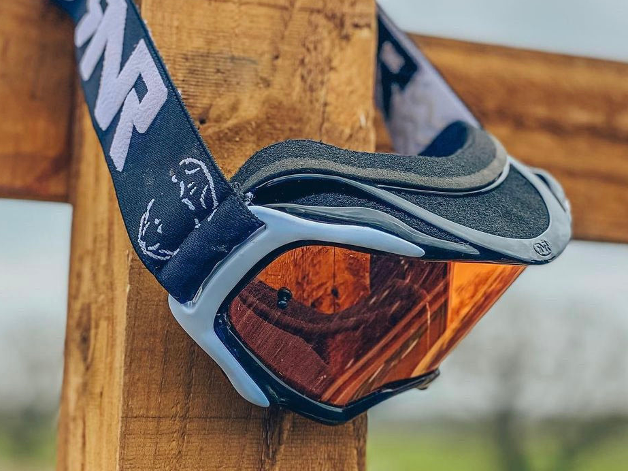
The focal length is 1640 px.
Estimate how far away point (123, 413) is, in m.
0.697
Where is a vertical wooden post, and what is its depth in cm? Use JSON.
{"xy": [247, 83], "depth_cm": 75.0}
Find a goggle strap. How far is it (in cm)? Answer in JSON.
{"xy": [158, 116], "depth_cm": 68.9}
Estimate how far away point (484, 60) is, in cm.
89.6
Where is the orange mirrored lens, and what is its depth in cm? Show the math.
Position in the image: (359, 316)
Edges: (235, 331), (519, 273)
Apparent size = √((519 − 235)² + (331 − 273)²) = 290 px
True size ≈ 12.6 cm
Distance = focal length × true size ÷ apparent size = 1640 × 12.6 ÷ 290 = 71.3 cm
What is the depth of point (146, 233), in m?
0.673
